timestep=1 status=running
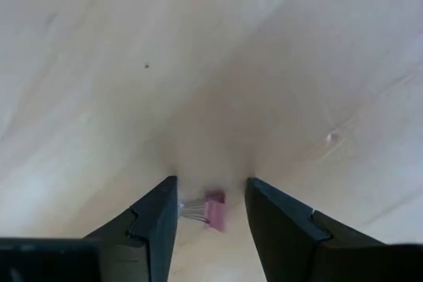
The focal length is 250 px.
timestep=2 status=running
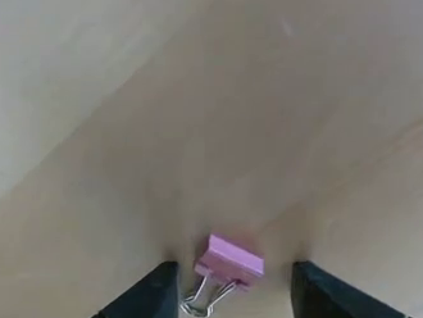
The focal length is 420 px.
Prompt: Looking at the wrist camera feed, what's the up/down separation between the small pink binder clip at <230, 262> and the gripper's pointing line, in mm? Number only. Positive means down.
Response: -7

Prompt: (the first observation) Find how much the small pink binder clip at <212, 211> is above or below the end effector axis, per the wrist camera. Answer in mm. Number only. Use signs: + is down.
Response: 16

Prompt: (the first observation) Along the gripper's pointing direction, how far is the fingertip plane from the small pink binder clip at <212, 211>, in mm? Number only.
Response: 6

